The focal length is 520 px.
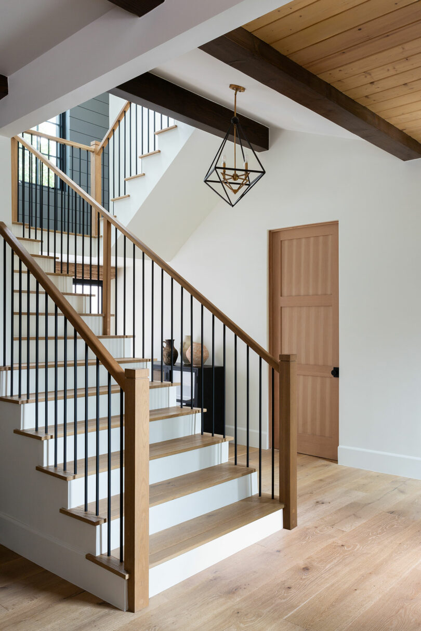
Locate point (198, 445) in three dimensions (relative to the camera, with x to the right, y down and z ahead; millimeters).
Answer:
(-77, 823, 3291)

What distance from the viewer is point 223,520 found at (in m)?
2.93

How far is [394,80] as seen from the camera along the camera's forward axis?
290 centimetres

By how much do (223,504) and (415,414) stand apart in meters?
1.95

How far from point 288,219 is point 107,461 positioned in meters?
3.13

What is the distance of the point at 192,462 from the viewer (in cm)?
326

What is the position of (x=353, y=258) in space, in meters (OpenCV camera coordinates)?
(1.26, -0.50, 4.59)

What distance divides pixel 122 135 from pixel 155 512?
4607mm

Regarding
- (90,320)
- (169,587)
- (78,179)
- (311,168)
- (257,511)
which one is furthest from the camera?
(78,179)

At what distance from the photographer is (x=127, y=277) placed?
680 cm

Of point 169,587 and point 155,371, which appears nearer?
point 169,587

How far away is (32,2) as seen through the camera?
8.09 ft

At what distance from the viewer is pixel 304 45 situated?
8.52 ft

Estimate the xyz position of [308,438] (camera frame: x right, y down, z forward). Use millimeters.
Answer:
(942, 1179, 4996)

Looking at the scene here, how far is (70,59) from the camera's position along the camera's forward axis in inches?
110

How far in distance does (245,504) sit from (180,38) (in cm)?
257

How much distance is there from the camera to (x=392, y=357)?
14.3 ft

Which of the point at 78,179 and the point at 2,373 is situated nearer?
the point at 2,373

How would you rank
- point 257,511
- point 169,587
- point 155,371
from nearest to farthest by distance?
1. point 169,587
2. point 257,511
3. point 155,371

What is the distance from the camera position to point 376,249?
14.6ft

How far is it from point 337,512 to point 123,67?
2979 millimetres

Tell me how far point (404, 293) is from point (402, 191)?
0.84m

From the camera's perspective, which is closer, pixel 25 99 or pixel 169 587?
pixel 169 587
